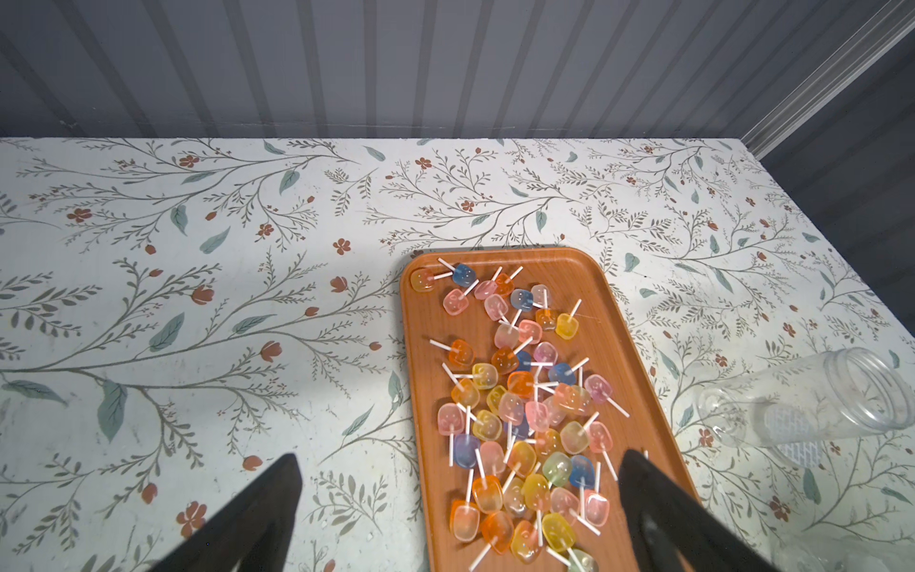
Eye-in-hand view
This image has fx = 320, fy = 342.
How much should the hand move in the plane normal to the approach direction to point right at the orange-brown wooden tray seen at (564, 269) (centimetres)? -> right by 11.7, down by 5.6
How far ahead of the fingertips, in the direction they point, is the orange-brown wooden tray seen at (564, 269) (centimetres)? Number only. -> 25.9
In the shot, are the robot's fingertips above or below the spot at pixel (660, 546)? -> above
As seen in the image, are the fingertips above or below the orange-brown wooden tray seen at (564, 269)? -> below
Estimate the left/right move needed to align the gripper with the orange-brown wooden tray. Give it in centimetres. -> right by 11.7
